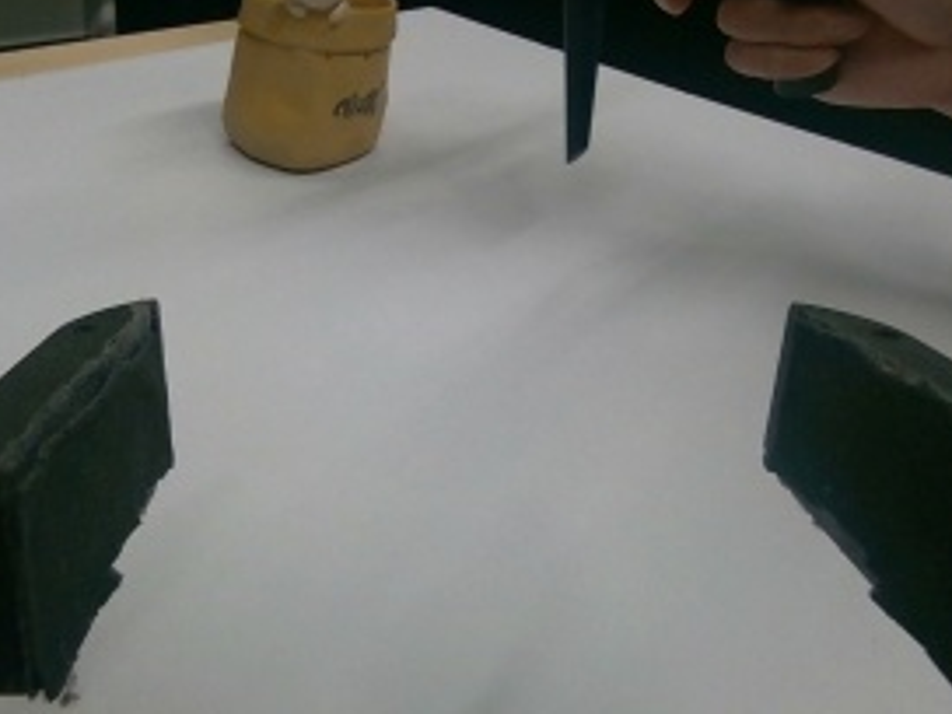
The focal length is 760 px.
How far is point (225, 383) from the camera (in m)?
0.242
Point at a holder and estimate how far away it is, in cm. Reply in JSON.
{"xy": [309, 75], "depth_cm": 34.7}
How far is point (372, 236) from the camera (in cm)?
33.4
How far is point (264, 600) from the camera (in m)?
0.181
